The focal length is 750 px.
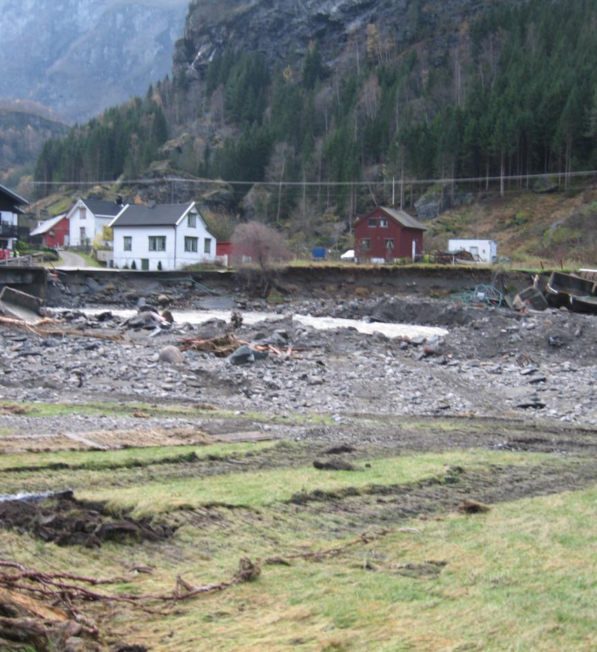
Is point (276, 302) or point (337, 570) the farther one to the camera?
point (276, 302)

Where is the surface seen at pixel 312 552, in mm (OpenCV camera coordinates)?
(146, 2279, 7586)

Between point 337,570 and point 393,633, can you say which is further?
point 337,570

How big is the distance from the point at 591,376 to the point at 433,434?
10506 mm

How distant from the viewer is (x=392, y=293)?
54844mm

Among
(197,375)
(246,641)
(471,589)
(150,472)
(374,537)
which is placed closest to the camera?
(246,641)

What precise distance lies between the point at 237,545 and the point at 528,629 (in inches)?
119

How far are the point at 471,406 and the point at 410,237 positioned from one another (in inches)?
1944

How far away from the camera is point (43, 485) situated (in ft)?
30.1

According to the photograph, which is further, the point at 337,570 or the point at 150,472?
the point at 150,472

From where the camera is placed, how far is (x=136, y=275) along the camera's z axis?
54.9 meters

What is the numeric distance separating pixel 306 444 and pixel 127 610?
7506mm

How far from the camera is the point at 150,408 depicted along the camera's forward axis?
1702 cm

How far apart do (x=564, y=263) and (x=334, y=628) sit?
5794 cm

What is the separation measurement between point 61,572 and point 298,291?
49.7 m

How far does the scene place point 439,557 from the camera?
24.6 ft

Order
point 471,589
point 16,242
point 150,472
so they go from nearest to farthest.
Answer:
point 471,589 → point 150,472 → point 16,242

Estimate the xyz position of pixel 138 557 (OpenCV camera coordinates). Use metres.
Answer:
(-1.53, 2.21, 7.18)

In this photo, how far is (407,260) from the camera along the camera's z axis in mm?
62062

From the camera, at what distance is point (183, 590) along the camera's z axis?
20.9 ft

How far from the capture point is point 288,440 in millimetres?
13648

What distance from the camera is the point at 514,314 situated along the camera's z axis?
35312 millimetres

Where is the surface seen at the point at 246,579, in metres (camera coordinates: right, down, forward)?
(-0.47, 2.27, 6.74)
